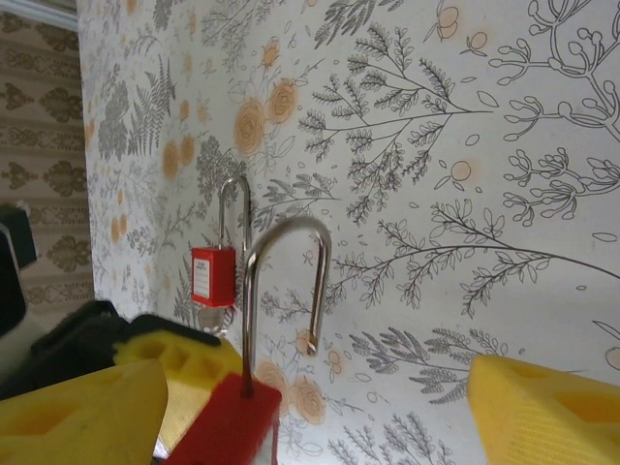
Q: What is the Euclidean distance between the surface at column 125, row 309 and the small red padlock at column 214, row 276, in millimeters?
A: Approx. 298 mm.
Q: how far away is the surface at column 146, row 171 from the camera in this shot
[millimeters]
A: Approx. 443 mm.
Q: How far away does the small red padlock at column 214, row 276 sit from the point where this was shot, in millimeters?
A: Approx. 294 mm.
Q: Give me the range from the camera to the surface at column 182, row 102. [millimeters]
A: Approx. 367 mm.
Q: i need the depth for the surface at column 259, row 361
[millimeters]
A: Approx. 285 mm.
